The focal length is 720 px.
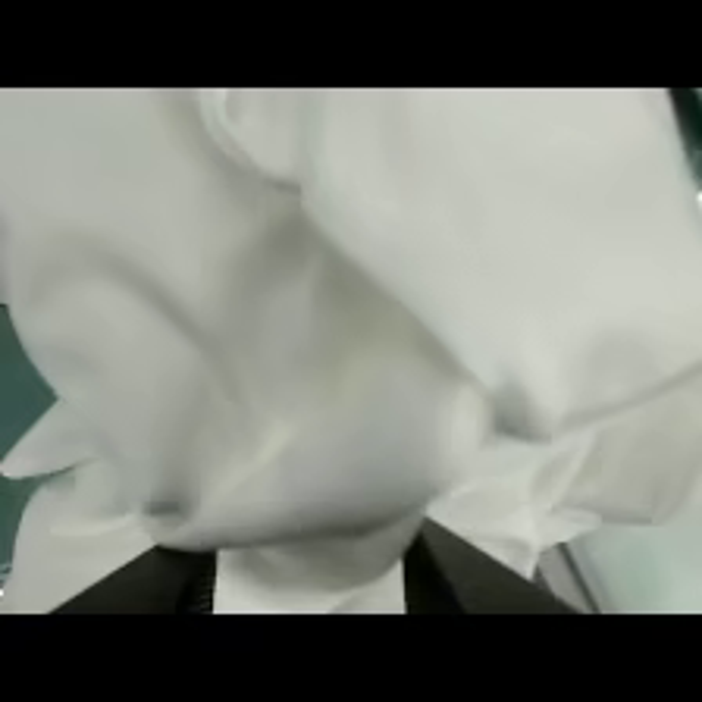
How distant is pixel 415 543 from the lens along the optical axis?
174 millimetres

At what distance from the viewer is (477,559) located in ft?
0.514

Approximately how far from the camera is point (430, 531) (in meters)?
0.179

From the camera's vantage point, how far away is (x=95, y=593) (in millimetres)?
138

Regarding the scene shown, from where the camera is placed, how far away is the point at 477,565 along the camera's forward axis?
0.511ft

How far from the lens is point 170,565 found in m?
0.152
